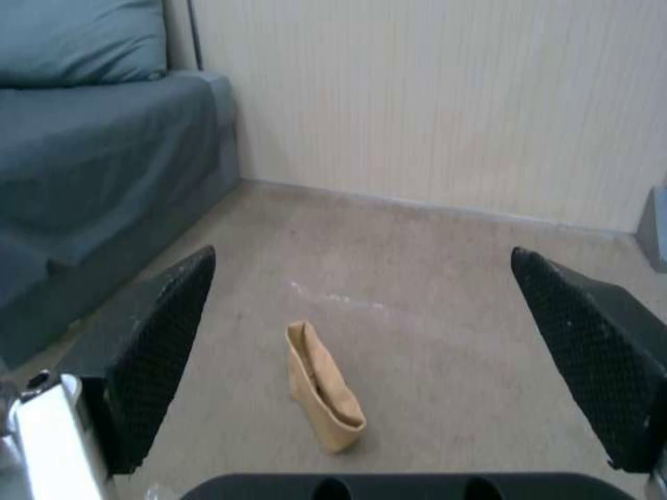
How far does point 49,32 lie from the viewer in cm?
94.8

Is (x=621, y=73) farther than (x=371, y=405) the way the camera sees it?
Yes

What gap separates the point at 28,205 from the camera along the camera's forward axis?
59.4 cm

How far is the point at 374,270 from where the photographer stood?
2.874ft

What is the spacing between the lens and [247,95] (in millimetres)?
1174

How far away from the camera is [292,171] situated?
4.069 feet

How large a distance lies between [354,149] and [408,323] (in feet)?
1.81

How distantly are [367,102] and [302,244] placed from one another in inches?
15.52

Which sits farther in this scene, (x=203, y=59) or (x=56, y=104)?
(x=203, y=59)

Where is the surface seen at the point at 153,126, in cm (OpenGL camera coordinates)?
(-45.4, 23.3, -84.2)

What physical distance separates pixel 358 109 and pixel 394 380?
26.83 inches

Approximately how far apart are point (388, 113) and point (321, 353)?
675 millimetres

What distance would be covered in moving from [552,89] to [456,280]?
1.516ft

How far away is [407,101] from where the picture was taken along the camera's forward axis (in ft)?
3.31

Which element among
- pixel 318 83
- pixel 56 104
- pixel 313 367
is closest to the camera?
pixel 313 367

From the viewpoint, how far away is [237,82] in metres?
1.17

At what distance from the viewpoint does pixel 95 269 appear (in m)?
0.76

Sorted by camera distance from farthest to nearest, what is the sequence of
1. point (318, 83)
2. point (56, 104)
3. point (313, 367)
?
point (318, 83)
point (56, 104)
point (313, 367)

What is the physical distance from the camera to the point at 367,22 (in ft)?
3.14

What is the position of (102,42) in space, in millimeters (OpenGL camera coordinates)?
(-674, 456, -973)

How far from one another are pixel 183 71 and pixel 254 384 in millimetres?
876

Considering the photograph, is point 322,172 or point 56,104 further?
point 322,172

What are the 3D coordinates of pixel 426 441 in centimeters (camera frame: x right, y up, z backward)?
(14.8, -22.9, -53.8)
